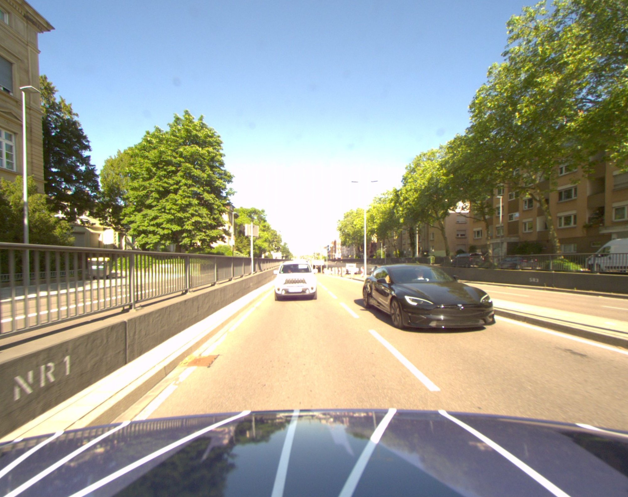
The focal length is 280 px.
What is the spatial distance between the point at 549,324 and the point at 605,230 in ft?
87.9

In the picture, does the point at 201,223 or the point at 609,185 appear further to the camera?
the point at 609,185

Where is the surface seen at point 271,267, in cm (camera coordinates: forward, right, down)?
(2817, -435, 194)

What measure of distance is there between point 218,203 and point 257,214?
42.6 metres

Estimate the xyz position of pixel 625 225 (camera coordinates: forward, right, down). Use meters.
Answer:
(23.91, 24.25, -1.68)

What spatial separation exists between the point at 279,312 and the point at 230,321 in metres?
2.40

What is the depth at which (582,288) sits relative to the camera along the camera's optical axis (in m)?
14.9

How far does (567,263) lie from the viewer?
2526cm

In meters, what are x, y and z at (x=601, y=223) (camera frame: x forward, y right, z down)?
(27.80, 26.12, -2.16)

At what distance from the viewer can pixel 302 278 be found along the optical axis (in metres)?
11.7

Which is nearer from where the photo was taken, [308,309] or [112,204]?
[308,309]

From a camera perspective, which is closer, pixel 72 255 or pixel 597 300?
pixel 597 300

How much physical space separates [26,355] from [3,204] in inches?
638

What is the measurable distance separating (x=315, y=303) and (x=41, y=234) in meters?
14.2

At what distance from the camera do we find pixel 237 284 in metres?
11.2

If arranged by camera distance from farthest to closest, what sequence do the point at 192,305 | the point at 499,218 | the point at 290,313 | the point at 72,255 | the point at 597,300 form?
the point at 499,218, the point at 72,255, the point at 597,300, the point at 290,313, the point at 192,305

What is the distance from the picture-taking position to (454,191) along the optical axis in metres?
28.2

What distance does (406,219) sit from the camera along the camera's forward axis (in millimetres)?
43491

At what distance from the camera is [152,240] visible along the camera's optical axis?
23.2 m

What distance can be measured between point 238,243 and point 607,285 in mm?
61067

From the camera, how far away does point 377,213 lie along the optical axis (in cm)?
5984

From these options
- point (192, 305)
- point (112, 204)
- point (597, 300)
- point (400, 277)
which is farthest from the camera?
point (112, 204)

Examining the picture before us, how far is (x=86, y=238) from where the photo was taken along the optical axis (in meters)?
35.0
